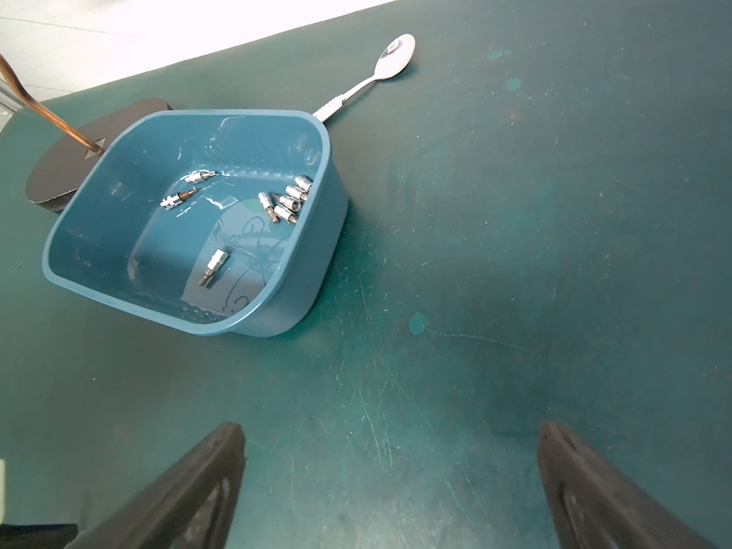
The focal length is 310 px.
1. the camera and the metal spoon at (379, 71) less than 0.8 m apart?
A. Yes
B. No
A
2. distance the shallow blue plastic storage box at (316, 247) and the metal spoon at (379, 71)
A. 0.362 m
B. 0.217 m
B
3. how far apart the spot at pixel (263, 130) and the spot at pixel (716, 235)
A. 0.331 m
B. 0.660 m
A
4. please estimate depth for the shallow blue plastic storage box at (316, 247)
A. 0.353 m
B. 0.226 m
B
